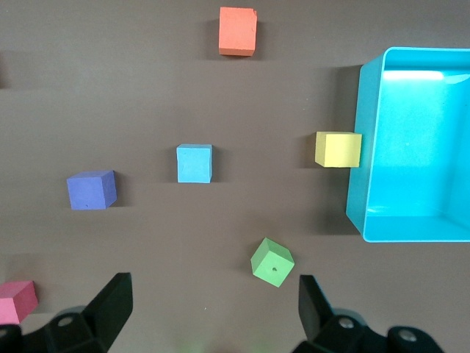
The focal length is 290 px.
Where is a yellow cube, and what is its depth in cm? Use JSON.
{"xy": [336, 148], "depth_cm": 50.3}
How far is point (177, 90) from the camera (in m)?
0.530
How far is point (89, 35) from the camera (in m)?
0.505
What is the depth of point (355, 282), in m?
0.631
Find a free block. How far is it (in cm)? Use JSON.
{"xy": [92, 189], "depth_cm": 50.8}
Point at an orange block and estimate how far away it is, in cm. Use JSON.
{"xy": [237, 27], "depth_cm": 45.4}
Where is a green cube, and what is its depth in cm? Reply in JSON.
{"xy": [272, 261], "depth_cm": 54.9}
